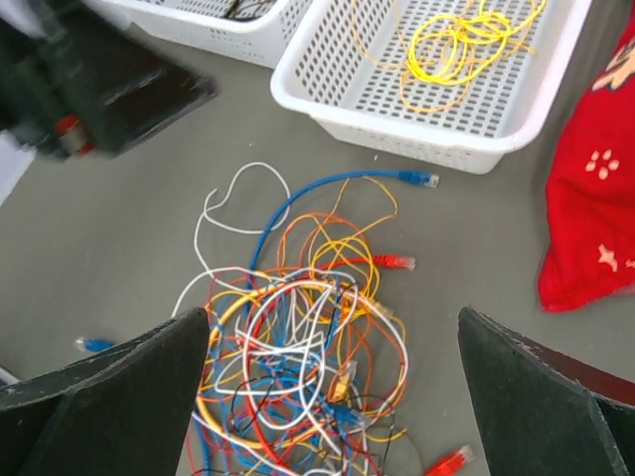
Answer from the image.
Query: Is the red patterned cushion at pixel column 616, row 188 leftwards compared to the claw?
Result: no
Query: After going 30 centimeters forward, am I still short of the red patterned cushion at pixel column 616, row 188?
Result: no
